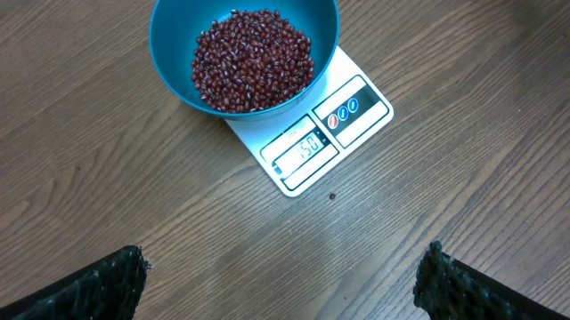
lateral correction for the blue bowl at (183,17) (meters): left 0.10
the blue bowl range from camera (meters): 0.29
the white scale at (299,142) fingertip range (meters): 0.22
